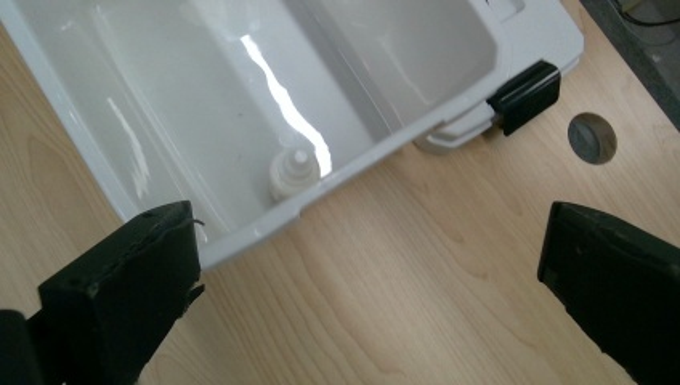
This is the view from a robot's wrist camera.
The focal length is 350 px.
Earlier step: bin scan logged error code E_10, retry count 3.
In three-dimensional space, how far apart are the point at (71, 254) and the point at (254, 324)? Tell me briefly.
129 millimetres or so.

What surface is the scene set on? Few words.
A light wood-grain tabletop

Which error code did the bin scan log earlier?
The bin scan logged error code E_10.

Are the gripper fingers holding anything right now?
No, the gripper is open with nothing between its fingers.

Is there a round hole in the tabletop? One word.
Yes

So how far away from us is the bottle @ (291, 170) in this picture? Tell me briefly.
Looks like 256 millimetres.

